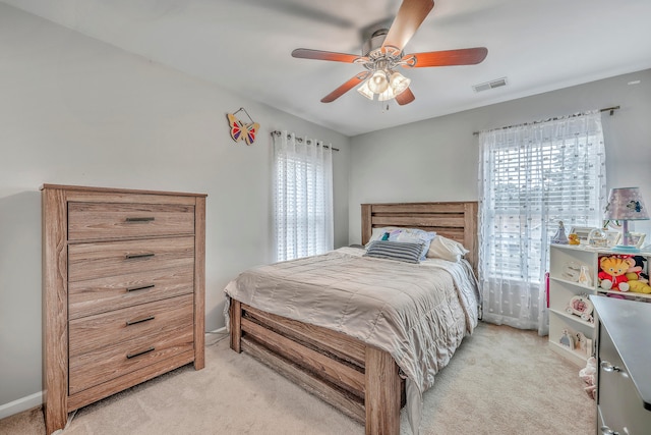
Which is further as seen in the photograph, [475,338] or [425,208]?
[425,208]

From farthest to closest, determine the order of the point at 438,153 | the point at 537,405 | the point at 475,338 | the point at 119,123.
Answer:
the point at 438,153 → the point at 475,338 → the point at 119,123 → the point at 537,405

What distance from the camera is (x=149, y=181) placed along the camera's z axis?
2.17 meters

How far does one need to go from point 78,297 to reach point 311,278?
4.48 feet

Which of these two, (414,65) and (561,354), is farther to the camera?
(561,354)

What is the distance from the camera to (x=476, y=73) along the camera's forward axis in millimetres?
2367

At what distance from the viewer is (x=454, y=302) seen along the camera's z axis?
2.13 metres

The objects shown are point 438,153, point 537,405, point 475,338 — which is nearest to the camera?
point 537,405

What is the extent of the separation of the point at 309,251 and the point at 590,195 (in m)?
2.88

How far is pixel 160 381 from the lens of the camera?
1854 millimetres

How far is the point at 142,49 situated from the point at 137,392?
8.11 feet

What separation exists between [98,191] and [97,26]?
1202 millimetres

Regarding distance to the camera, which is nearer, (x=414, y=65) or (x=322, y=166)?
(x=414, y=65)

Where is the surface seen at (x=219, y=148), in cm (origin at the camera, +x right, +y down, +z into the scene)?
(-106, -69, 263)

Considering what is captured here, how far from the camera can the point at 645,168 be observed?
222 centimetres

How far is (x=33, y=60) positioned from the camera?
1.68m

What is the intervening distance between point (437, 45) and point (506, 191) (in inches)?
68.4

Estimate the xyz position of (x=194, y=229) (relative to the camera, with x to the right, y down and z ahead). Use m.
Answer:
(-0.97, 0.09, 1.95)

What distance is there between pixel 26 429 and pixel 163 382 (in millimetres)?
648

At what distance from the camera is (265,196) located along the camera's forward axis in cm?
304

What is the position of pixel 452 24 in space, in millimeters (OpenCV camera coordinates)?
(830, -1260, 1733)

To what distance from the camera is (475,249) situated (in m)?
2.99

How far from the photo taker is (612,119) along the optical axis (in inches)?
92.8
